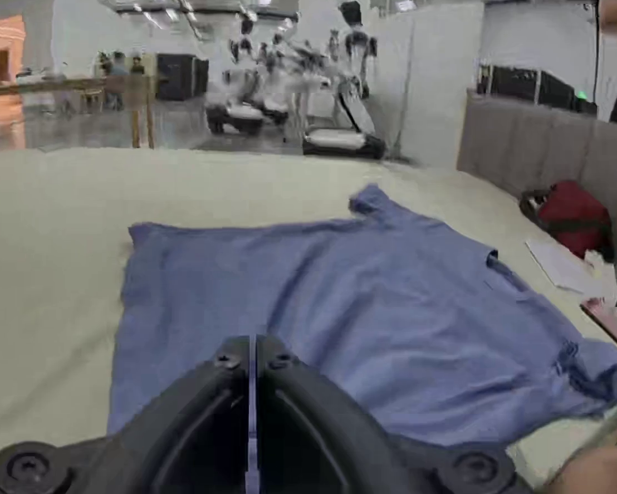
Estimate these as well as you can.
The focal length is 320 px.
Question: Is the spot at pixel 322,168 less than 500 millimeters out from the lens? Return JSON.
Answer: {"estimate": false}

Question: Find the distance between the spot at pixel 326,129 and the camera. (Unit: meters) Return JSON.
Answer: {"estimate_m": 2.694}

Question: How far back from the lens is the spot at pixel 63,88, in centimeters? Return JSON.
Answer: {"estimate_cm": 133.5}

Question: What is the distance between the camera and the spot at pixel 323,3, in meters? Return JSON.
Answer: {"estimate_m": 4.687}

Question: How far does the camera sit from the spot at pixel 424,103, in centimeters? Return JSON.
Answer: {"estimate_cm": 302.7}

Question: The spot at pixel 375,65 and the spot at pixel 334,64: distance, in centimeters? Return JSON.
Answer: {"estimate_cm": 197.2}

